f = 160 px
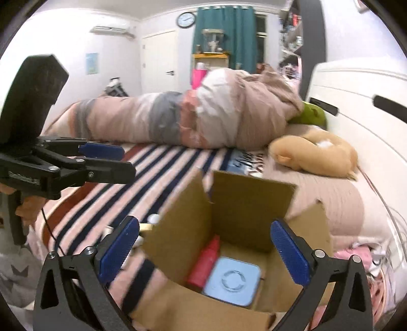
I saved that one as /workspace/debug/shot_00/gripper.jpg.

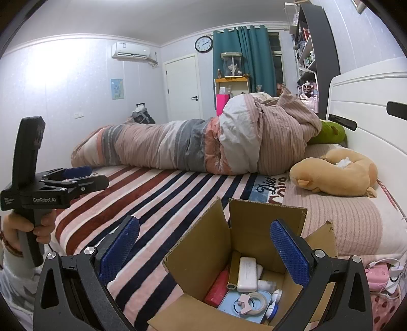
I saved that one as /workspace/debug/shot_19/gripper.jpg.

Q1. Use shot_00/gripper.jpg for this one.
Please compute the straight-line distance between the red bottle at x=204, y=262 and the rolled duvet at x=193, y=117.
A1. approx. 0.550m

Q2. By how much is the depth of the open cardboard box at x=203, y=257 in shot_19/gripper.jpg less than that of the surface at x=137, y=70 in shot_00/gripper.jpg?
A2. 2.450m

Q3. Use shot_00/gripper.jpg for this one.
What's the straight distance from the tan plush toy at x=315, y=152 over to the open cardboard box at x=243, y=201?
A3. approx. 0.308m

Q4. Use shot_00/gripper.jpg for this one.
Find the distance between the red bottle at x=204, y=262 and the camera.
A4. approx. 0.248m

